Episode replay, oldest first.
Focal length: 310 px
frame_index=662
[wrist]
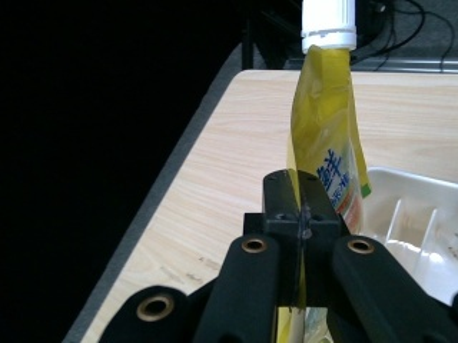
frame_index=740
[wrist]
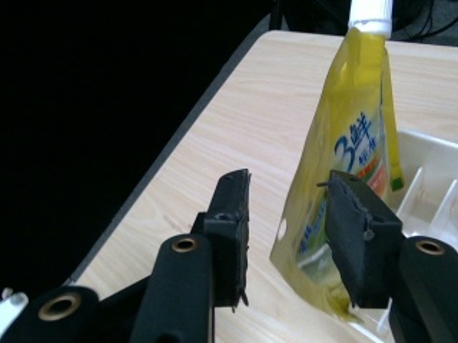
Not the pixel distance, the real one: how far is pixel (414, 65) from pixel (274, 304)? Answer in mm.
321 millimetres
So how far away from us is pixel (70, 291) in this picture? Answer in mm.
60 millimetres
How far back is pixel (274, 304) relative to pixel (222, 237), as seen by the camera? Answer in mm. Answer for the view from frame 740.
224 millimetres
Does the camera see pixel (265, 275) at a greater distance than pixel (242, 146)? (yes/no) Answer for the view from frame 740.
No
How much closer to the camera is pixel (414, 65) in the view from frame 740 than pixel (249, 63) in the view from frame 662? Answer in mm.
972 millimetres
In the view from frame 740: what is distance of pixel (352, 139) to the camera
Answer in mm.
147 millimetres
